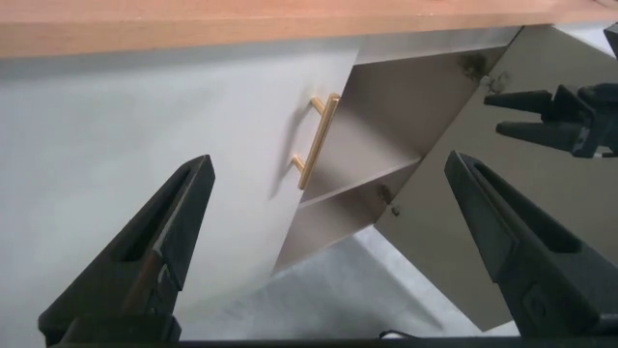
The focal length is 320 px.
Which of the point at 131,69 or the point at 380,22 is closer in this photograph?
the point at 131,69

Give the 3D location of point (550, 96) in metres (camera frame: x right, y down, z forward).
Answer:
(0.303, -0.103, 0.386)

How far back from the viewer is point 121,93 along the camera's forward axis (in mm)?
204

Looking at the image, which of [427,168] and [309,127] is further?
[427,168]

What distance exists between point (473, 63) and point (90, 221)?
64.9cm

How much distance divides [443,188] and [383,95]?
0.890ft

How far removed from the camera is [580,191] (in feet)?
1.784

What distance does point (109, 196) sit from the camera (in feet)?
0.881

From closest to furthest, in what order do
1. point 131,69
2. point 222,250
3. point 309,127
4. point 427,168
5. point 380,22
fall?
point 131,69 → point 380,22 → point 309,127 → point 222,250 → point 427,168

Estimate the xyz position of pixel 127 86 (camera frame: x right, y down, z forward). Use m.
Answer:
(-0.117, -0.060, 0.203)

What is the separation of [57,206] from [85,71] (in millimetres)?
125

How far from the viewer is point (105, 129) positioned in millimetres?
217

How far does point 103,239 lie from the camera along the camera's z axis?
0.309 m

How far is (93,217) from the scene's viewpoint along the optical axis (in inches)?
10.89

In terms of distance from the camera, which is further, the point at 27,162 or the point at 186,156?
the point at 186,156

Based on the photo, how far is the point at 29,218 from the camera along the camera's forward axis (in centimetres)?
24.0

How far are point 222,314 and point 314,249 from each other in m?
0.289

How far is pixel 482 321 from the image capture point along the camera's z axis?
826mm

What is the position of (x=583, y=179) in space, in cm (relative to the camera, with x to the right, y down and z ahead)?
(47.5, 0.1, 53.4)

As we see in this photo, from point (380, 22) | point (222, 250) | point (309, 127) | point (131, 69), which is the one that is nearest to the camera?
point (131, 69)

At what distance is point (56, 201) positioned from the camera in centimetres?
24.1

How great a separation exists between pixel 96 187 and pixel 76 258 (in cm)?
10.9

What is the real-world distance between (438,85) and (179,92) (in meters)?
0.590
